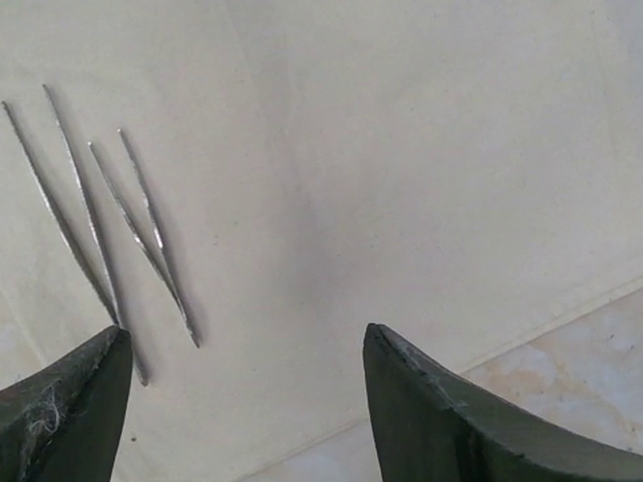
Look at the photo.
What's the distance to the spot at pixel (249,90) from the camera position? ~254 mm
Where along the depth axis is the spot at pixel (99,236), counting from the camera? ~251 mm
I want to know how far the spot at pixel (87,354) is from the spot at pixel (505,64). ~222 mm
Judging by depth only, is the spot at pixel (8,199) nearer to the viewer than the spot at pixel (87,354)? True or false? false
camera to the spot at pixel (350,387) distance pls ~269 mm
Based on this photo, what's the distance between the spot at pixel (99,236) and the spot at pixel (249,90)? ~93 mm
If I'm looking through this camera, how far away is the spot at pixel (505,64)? ~265 mm
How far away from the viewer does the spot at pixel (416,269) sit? ~268 mm
